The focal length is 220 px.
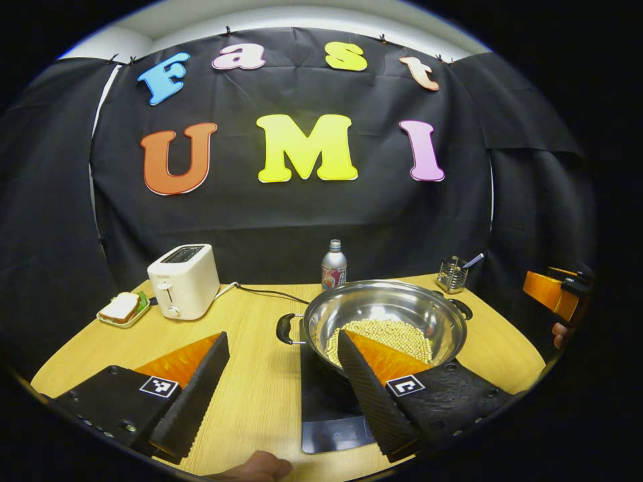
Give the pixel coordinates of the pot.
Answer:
(386,320)

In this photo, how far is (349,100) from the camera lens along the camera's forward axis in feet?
2.212

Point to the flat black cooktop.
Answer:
(326,408)

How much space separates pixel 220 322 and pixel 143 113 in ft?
3.012

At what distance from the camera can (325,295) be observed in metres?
0.371

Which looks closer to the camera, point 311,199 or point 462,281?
point 462,281

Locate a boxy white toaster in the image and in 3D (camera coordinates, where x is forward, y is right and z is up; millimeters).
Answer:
(183, 280), at (389, -297, -100)

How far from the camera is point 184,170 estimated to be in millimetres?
598

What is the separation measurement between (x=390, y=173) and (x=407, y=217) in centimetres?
20.0

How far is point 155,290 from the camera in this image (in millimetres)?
371

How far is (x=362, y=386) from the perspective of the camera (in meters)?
0.080

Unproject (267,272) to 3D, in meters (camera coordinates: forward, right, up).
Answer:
(0.751, -0.194, -0.129)

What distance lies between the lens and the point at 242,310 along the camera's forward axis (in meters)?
0.489

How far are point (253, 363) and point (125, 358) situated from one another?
289 mm

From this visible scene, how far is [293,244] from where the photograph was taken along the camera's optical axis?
0.748 metres

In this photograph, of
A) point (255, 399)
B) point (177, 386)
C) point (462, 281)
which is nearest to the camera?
point (177, 386)

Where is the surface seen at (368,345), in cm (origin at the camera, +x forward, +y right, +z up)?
(11.4, 3.1, -7.1)

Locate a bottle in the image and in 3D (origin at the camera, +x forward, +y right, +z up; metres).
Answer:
(333, 265), at (0.487, 0.029, -0.063)

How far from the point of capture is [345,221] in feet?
2.500

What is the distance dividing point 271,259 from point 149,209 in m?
0.512

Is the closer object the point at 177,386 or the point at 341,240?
the point at 177,386
